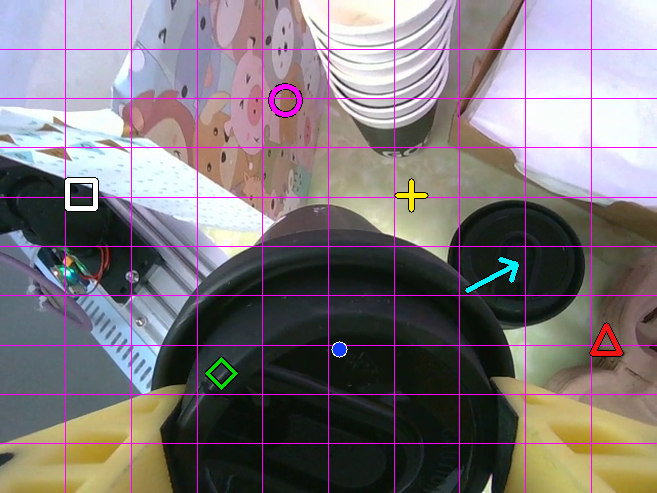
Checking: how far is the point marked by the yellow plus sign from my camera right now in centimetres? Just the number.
39.2
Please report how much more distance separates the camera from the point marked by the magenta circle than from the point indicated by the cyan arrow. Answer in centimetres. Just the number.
5.4
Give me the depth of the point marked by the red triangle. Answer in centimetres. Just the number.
28.4
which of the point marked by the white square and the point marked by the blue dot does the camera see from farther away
point marked by the white square
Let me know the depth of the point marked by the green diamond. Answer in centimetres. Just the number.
7.2
